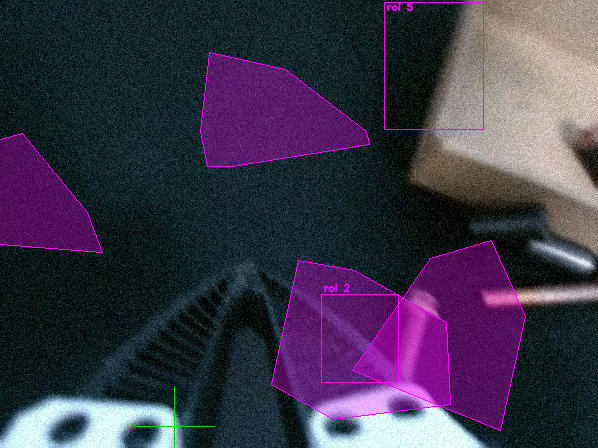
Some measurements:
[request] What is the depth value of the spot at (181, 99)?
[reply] 0.249m
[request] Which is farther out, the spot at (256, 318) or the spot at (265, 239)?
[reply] The spot at (265, 239)
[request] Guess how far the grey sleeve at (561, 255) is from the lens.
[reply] 0.208m
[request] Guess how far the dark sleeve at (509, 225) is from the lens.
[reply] 0.205m
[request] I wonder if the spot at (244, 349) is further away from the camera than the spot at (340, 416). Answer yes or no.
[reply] Yes
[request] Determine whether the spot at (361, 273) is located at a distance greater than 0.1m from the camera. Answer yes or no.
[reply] Yes
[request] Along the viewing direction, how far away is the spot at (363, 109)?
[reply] 0.251m
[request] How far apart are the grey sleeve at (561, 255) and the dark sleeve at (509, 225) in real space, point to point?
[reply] 0.031m
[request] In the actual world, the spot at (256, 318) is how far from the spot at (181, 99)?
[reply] 0.175m
